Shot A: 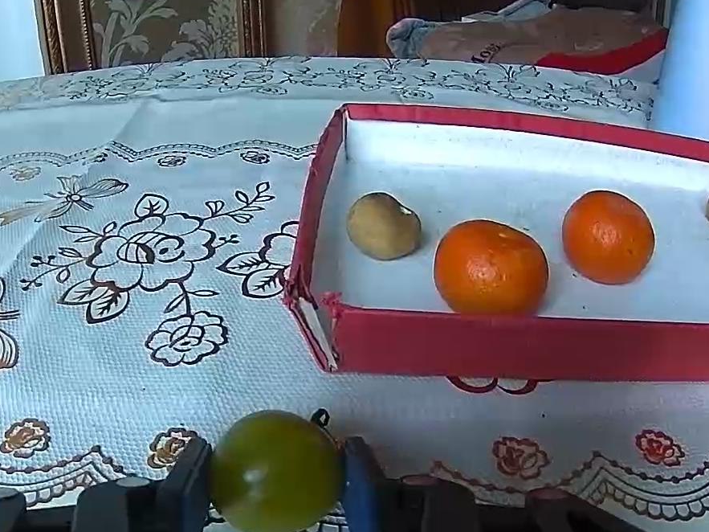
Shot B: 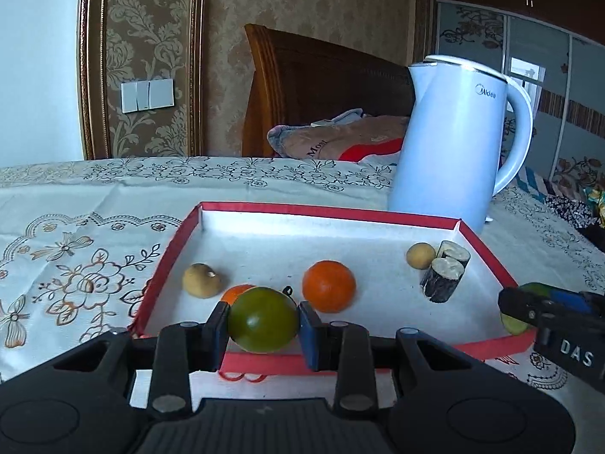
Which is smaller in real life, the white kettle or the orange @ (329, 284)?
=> the orange
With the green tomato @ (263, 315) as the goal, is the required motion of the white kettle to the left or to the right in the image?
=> left
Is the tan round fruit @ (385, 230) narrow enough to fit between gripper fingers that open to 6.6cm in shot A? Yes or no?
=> yes
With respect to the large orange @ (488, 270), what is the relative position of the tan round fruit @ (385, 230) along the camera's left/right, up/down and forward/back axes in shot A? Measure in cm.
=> left 3.1cm, up 1.9cm, forward 3.9cm
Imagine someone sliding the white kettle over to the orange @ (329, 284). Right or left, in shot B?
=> left
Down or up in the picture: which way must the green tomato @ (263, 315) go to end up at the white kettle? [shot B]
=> up
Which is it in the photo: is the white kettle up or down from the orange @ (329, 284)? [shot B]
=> up
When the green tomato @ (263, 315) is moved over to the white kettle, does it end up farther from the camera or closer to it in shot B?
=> farther
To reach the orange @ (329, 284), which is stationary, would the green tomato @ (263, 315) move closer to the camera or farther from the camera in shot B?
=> farther
